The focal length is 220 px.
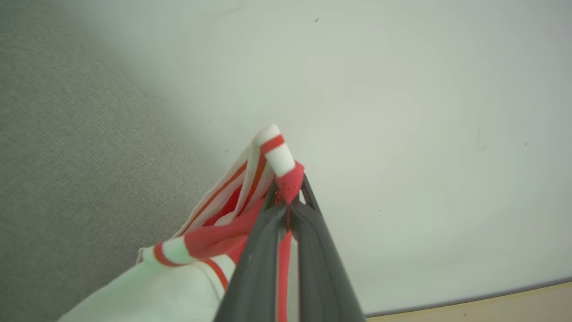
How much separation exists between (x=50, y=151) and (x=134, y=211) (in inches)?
3.25

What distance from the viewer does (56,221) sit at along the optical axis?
0.497 ft

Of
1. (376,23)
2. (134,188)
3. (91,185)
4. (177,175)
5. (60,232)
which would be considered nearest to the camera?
(60,232)

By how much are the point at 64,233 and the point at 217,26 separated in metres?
0.350

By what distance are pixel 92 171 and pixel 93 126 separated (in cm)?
4.5

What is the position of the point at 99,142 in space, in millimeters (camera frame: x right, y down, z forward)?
(-172, -11, 200)

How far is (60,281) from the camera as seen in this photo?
0.142m

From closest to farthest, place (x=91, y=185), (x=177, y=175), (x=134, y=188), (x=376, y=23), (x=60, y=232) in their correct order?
(x=60, y=232), (x=91, y=185), (x=134, y=188), (x=177, y=175), (x=376, y=23)

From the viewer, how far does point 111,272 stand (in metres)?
0.173

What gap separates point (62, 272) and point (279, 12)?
398 millimetres

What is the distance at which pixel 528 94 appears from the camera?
352 mm

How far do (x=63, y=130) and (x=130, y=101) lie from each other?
87mm

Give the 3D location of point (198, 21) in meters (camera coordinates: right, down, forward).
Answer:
(-0.146, -0.225, 0.366)

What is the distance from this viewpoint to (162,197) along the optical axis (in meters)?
0.243

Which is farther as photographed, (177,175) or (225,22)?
(225,22)

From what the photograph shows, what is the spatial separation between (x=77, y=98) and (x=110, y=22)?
0.288 meters

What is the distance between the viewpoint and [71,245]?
0.155m

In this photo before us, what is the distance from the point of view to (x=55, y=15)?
203 millimetres

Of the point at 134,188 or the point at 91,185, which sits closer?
the point at 91,185

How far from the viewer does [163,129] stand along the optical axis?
28.4 centimetres

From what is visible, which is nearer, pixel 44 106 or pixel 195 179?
pixel 44 106

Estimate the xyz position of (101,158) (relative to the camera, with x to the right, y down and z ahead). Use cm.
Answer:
(-16.7, 0.4, 19.6)

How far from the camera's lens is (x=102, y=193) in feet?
0.611
